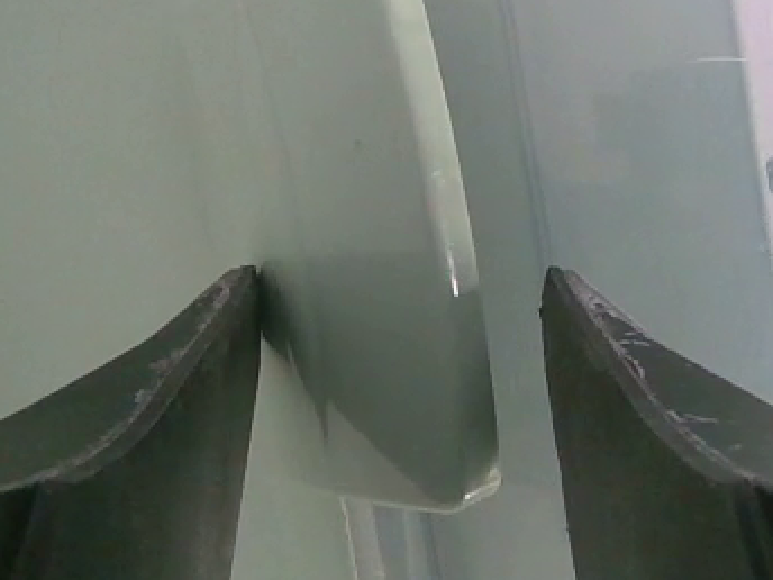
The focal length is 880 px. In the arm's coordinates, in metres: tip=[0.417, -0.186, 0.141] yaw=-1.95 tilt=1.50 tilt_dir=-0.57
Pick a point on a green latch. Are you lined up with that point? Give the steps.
Green latch: pixel (353, 158)
Spot straight below the gripper: (322, 303)
Offset right in the picture ≈ -0.018 m (as if seen from straight overhead; perspective puts the point's pixel right of the landing spot)
Offset up in the picture ≈ 0.016 m
Picture right, in the arm's axes = (cos(yaw), sin(yaw)) = (cos(-1.95), sin(-1.95)) = (-0.370, -0.929)
Picture up, in the arm's axes = (-sin(yaw), cos(yaw)) = (0.929, -0.370)
Move = offset right × picture right + offset up × picture up = -0.018 × (-0.370, -0.929) + 0.016 × (0.929, -0.370) = (0.022, 0.011) m
New position = tip + move = (0.417, -0.186) + (0.022, 0.011) = (0.439, -0.175) m
Length of the move = √(0.022² + 0.011²) = 0.025 m
Lined up (within 0.02 m)? 0.025 ≥ 0.02, so no
